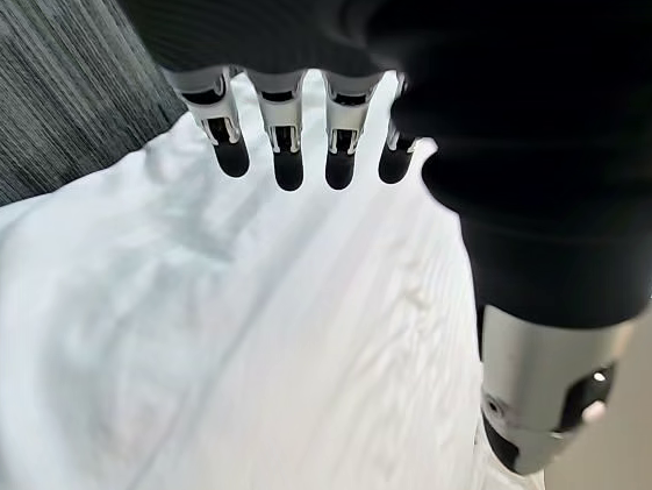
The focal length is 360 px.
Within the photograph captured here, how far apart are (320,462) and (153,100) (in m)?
0.684

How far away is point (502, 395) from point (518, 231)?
0.044 metres

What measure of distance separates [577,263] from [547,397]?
0.113 feet

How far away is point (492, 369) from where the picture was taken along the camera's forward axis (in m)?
0.082

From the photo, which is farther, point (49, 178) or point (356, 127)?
point (49, 178)

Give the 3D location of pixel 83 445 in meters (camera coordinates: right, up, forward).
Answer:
(-0.133, -0.110, 0.199)

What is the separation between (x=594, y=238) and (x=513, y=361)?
0.032 m

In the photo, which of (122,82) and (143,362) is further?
(122,82)

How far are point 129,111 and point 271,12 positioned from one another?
0.700m

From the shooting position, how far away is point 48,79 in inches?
21.46

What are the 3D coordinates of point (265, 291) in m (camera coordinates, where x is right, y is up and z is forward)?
(-0.042, -0.033, 0.253)

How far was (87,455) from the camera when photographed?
0.196m

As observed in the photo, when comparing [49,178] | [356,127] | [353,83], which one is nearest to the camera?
[353,83]

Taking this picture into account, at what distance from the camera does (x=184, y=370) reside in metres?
0.224

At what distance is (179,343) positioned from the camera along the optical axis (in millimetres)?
237

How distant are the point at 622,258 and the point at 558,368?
25 mm

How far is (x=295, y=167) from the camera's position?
0.179m

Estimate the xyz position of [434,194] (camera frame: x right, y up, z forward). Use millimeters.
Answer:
(21, 10, 72)

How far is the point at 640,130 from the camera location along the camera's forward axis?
0.049 metres

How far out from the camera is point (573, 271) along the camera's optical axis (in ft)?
0.200

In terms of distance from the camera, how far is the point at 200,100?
13.4cm

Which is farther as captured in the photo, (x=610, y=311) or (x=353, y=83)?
(x=353, y=83)

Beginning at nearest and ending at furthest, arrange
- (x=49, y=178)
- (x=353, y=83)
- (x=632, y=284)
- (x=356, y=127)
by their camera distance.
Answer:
(x=632, y=284)
(x=353, y=83)
(x=356, y=127)
(x=49, y=178)
